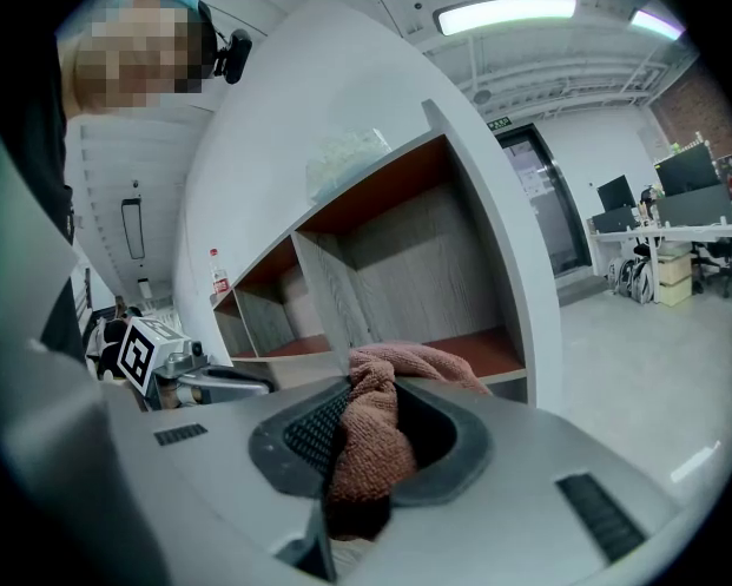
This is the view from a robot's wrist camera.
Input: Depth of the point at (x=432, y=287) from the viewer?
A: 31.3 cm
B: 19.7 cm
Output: A
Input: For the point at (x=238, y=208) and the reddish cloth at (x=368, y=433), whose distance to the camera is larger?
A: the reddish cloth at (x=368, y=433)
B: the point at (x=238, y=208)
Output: B
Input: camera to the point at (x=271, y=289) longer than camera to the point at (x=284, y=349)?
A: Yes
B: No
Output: A
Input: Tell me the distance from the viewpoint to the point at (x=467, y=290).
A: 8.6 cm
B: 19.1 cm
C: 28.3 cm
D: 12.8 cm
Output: C
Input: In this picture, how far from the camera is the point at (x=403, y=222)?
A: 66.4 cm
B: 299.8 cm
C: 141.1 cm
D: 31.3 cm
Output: D
